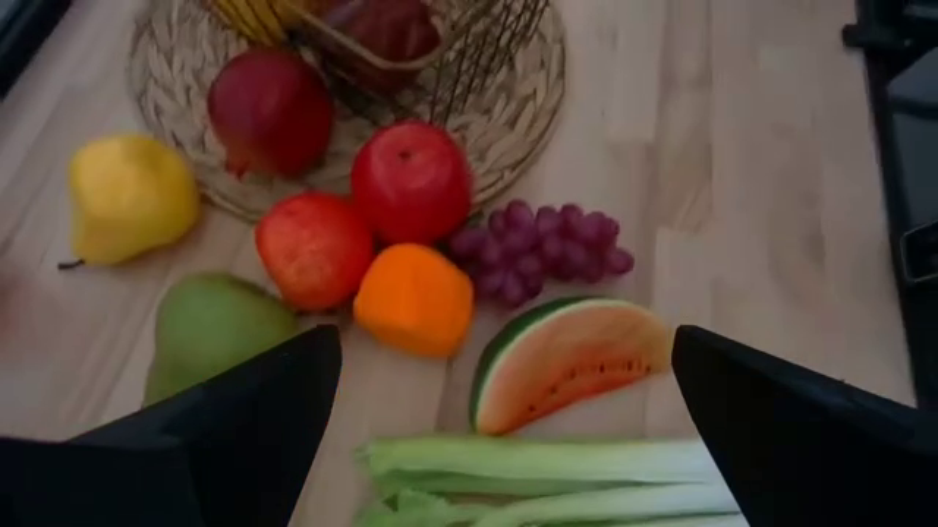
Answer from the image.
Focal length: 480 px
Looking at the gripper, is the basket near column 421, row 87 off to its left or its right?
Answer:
Left.
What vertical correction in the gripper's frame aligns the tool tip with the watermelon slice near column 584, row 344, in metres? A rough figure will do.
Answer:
0.10m down.
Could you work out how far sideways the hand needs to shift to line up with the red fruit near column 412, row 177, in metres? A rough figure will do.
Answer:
0.05m to the left.
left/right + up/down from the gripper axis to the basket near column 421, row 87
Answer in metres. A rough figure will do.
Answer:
0.05m to the left; 0.06m up.
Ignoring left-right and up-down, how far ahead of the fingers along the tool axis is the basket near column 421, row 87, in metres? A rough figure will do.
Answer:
0.32m.
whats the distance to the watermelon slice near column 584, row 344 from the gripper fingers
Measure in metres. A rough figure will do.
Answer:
0.21m.
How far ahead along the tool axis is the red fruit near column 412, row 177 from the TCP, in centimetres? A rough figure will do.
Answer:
18cm.
